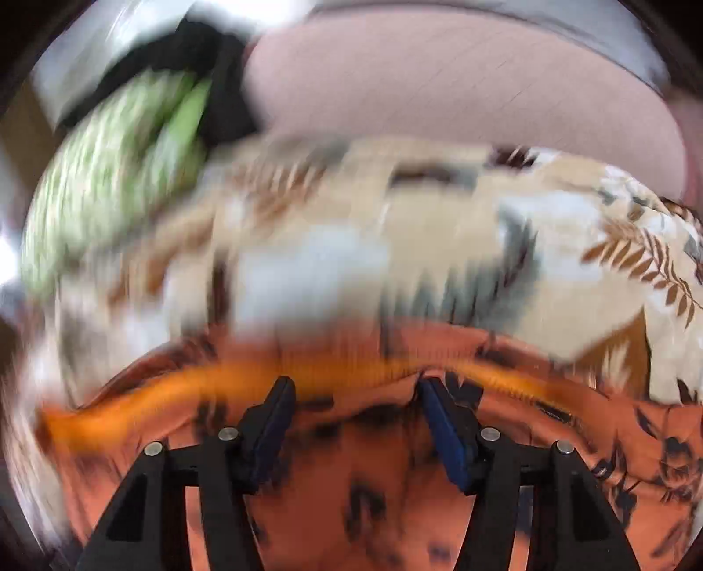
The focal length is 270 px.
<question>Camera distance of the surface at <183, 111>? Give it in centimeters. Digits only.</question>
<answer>22.3</answer>
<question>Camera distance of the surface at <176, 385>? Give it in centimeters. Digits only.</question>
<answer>13.4</answer>
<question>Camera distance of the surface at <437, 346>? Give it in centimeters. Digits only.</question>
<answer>13.3</answer>
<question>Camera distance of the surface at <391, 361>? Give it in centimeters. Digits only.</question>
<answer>13.1</answer>
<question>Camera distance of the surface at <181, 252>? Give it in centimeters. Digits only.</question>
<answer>20.7</answer>
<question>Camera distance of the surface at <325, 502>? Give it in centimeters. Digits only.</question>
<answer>9.9</answer>
